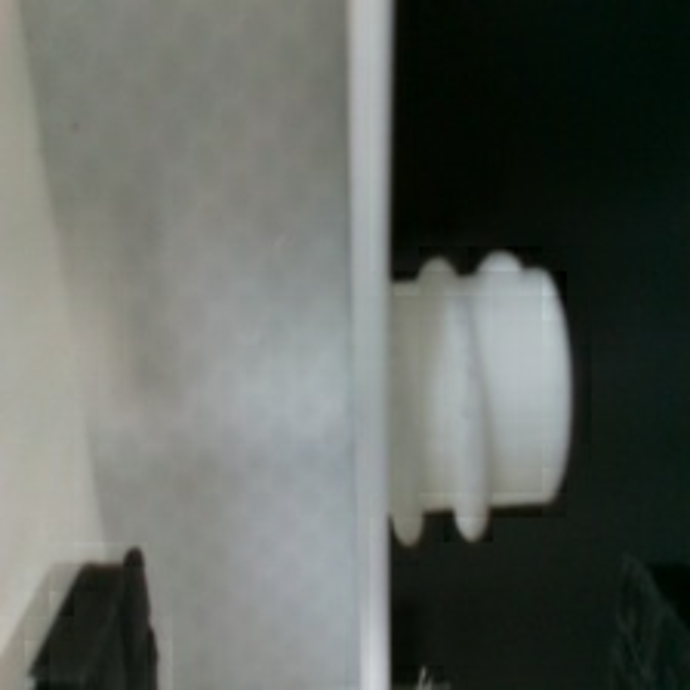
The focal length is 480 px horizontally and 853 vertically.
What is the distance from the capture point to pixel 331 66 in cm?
9.3

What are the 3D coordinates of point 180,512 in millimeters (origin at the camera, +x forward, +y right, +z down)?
(113, -39, 23)

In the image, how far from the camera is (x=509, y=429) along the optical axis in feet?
0.221

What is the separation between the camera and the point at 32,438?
10.8 centimetres

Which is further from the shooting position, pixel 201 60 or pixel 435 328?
pixel 201 60

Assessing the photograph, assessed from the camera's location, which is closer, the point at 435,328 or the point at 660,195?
the point at 435,328

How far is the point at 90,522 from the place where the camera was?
11.3 cm

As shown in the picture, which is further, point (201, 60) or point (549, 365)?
point (201, 60)

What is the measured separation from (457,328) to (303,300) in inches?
1.73

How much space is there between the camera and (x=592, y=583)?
0.120 m

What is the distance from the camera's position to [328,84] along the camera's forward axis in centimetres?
9.3

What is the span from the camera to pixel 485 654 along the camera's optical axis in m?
0.124

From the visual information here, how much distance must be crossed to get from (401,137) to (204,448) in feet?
0.190

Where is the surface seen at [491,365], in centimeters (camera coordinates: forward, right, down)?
(6.7, 2.0, 0.2)

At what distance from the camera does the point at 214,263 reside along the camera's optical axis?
3.96 inches

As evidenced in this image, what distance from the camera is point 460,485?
0.066m

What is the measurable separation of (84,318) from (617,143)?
0.364ft

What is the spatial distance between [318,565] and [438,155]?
6.1cm

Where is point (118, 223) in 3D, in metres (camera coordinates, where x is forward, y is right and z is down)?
(0.098, -0.047, -0.013)

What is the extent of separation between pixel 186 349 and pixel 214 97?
31 millimetres

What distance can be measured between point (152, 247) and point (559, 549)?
100mm
